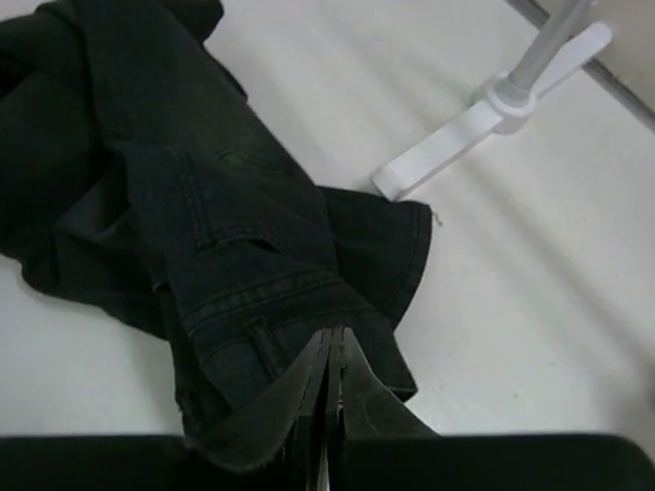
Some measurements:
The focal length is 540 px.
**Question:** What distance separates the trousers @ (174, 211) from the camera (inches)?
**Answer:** 12.9

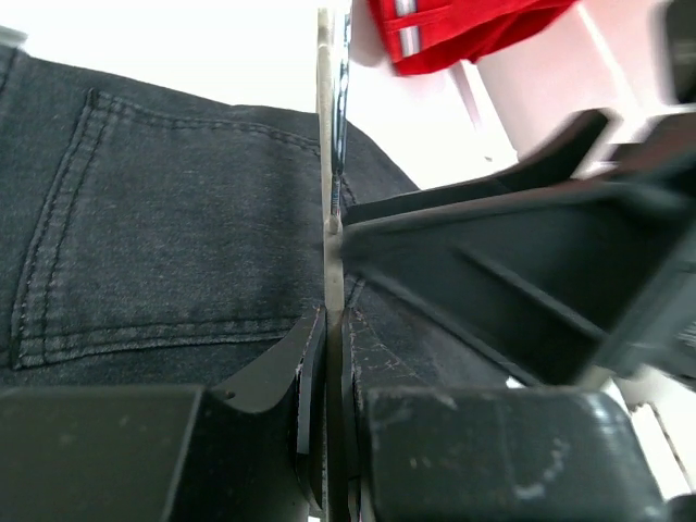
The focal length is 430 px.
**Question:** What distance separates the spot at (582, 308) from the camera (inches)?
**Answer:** 4.8

